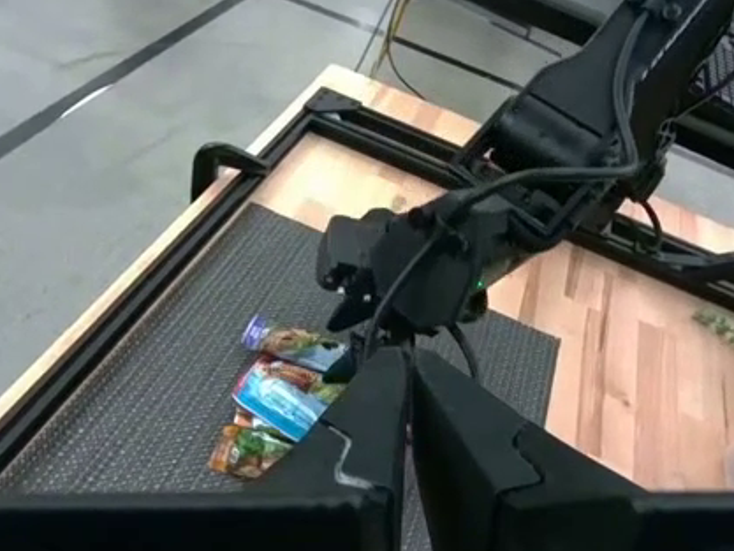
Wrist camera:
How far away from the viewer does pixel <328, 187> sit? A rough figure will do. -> 661 millimeters.
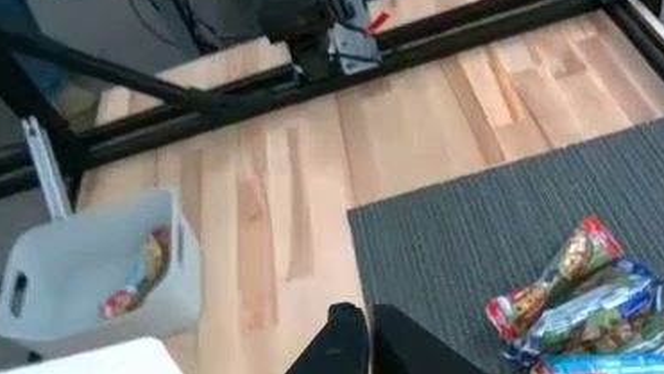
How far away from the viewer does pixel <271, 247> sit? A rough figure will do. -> 639 millimeters.
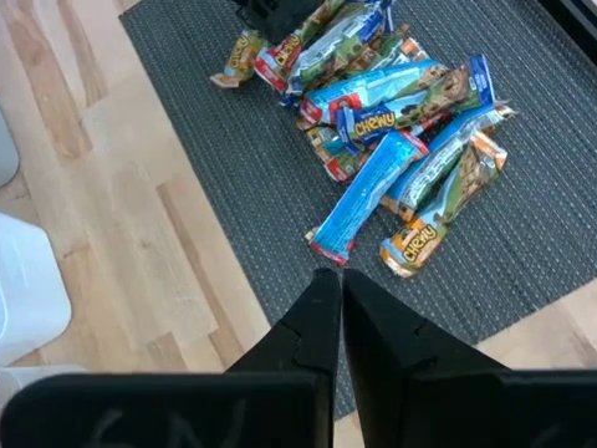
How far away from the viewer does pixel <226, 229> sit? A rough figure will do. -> 389 millimeters.
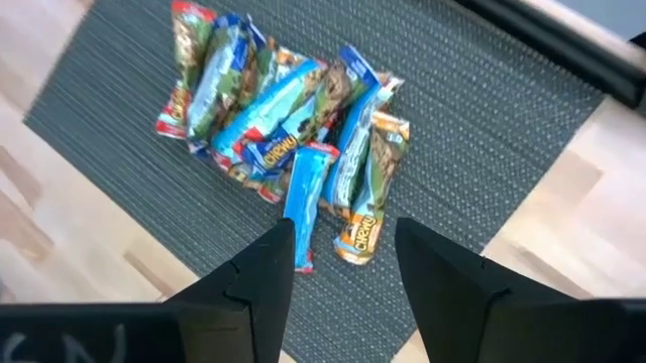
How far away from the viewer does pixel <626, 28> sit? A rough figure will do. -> 264 millimeters.
